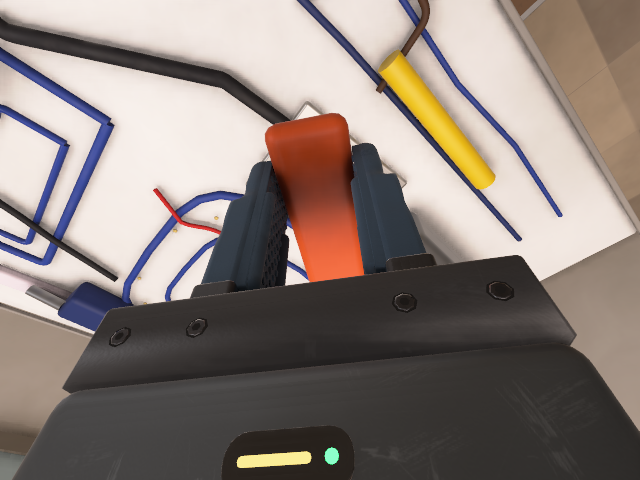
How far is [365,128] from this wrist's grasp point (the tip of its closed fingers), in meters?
0.375

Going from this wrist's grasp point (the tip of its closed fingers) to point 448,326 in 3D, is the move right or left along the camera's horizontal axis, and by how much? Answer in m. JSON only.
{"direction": "right", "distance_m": 0.024}

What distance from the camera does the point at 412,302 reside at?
2.39 inches

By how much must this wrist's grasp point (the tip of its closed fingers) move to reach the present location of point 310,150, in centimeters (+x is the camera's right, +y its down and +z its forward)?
(-0.3, -0.7, -2.2)

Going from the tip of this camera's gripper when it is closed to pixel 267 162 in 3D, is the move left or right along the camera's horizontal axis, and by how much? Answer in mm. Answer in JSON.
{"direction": "left", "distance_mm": 23}

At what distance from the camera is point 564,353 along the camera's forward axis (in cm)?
4.9

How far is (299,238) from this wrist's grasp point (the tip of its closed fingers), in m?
0.031

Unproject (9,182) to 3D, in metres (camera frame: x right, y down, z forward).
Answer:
(-0.538, -0.100, 0.546)

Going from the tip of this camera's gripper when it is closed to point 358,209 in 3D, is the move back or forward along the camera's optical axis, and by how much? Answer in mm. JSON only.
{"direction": "back", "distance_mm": 46}

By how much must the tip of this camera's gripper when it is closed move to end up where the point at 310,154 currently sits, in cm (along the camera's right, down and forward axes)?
(-0.3, -0.6, -2.1)

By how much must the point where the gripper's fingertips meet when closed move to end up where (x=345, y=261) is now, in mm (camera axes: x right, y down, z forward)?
(15, 41, 20)

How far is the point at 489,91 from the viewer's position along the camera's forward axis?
0.455 m

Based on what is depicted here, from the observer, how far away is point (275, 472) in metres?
0.043

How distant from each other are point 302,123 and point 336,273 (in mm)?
85

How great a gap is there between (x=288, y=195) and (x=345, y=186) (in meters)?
0.026

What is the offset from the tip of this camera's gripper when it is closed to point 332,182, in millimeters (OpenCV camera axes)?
(7, 4, -12)

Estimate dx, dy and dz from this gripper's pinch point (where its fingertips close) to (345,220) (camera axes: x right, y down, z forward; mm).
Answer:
(13, 20, 2)

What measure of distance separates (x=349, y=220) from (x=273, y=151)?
4.9 cm

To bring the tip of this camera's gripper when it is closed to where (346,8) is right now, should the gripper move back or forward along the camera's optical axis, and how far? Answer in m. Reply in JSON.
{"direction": "forward", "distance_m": 0.240}

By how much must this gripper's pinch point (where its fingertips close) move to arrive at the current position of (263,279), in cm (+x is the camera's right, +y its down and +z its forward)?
(-1.7, 4.2, -4.9)
